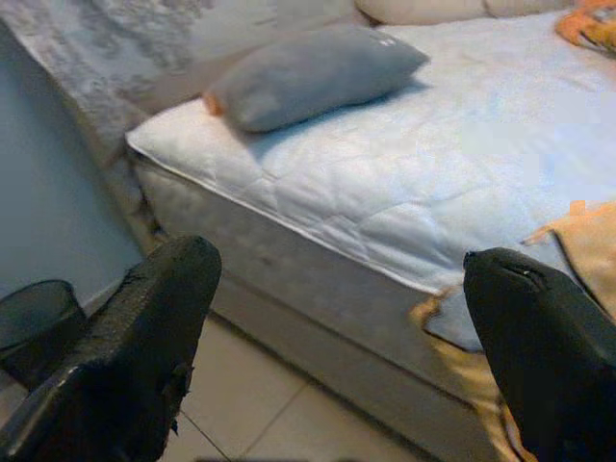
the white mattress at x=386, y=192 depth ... 55 cm
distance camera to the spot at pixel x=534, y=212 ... 45 cm
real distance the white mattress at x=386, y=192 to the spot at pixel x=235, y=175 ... 31 cm
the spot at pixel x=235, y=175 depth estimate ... 73 cm
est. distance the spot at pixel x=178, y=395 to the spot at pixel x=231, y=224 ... 74 cm
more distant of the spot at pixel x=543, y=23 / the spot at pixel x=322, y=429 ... the spot at pixel x=543, y=23
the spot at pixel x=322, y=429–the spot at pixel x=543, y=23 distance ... 123 cm
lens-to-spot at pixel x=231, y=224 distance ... 80 cm
